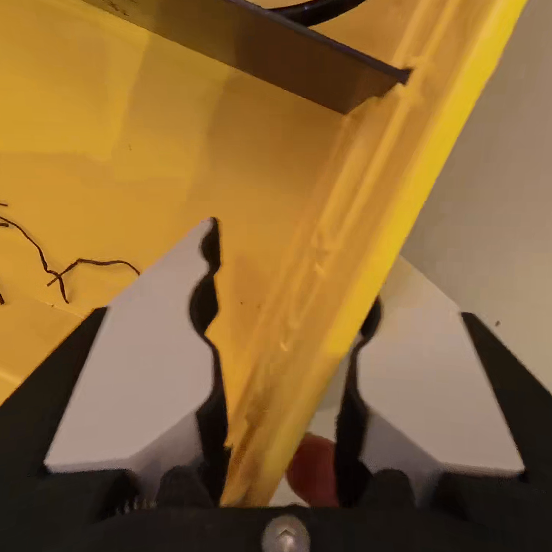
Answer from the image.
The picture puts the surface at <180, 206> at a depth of 177 mm.
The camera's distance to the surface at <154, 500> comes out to 68 mm.
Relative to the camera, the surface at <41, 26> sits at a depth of 163 mm.
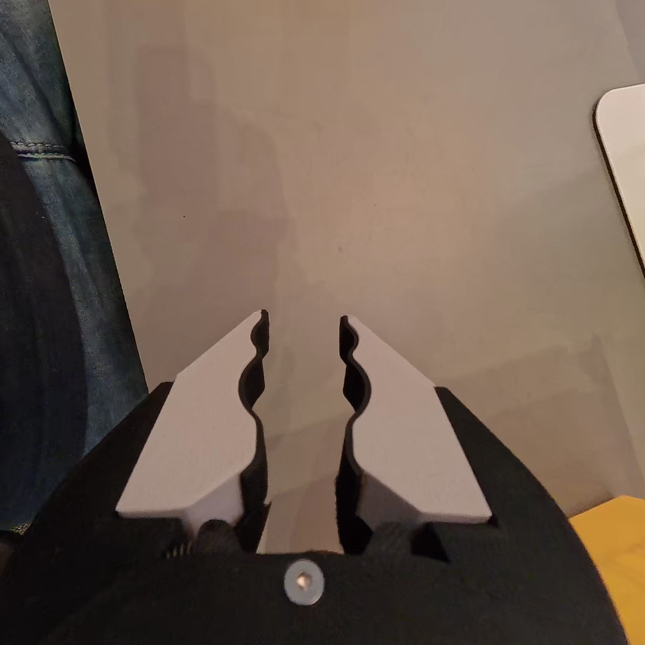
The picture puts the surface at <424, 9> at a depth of 300 mm.
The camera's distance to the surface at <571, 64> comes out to 331 mm.
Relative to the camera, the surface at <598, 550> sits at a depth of 213 mm.
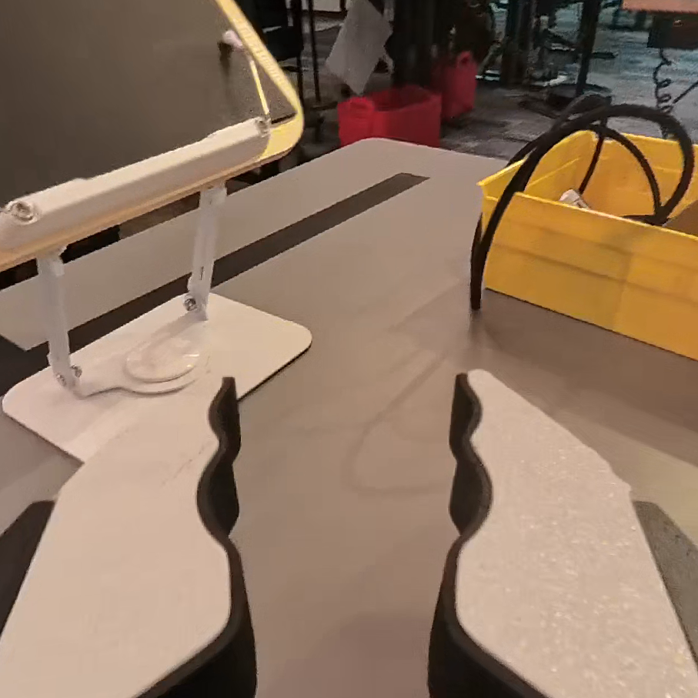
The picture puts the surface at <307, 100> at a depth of 4157 mm.
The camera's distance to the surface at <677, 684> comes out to 62 mm.
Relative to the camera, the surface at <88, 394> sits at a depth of 492 mm.
